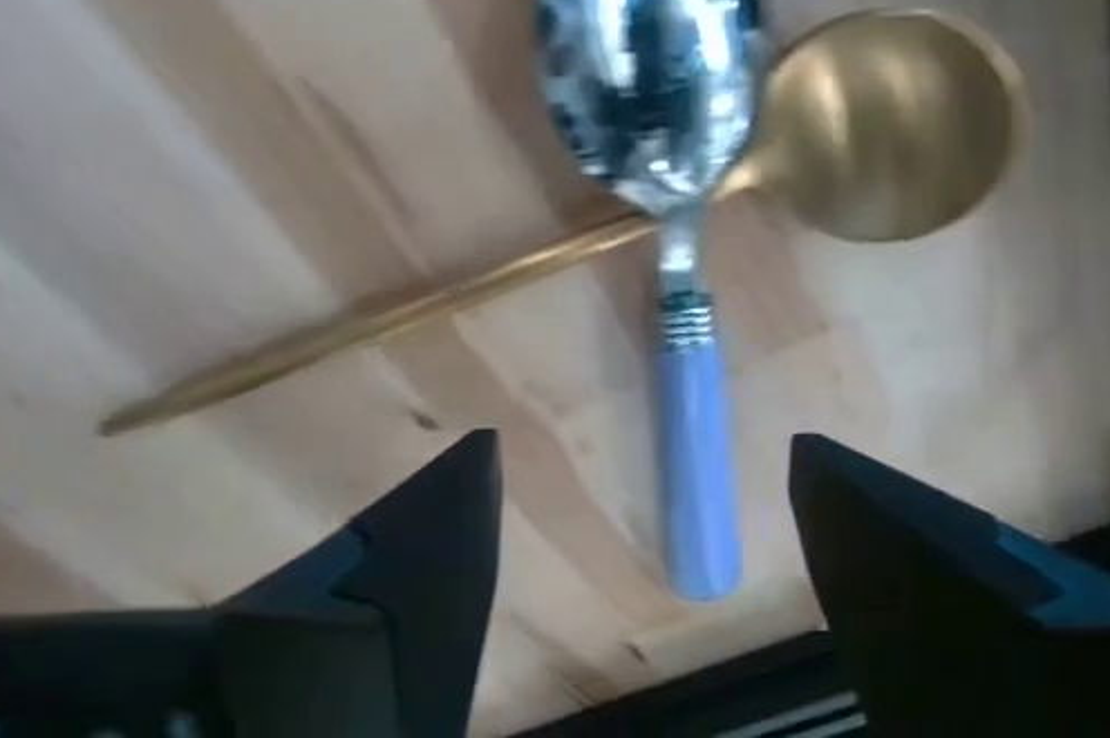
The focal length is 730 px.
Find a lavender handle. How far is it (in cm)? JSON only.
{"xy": [699, 477], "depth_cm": 16.4}
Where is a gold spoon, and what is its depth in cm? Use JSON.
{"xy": [891, 121], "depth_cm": 12.1}
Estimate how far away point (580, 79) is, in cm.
11.3
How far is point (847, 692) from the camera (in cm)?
20.5
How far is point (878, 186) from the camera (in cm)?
12.6
